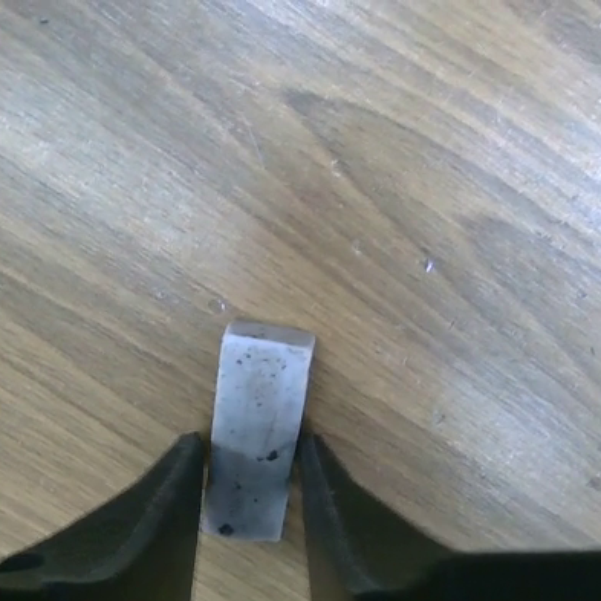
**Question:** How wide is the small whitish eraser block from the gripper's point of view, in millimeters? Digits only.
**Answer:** 19

